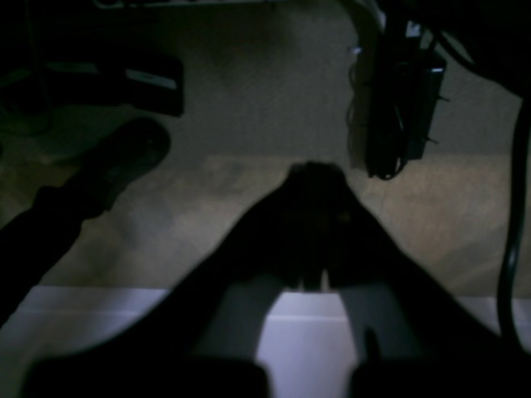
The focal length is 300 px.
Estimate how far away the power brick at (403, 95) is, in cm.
56.3
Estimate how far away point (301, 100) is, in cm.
65.2
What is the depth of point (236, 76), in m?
0.62
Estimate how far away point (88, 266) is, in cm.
105.7
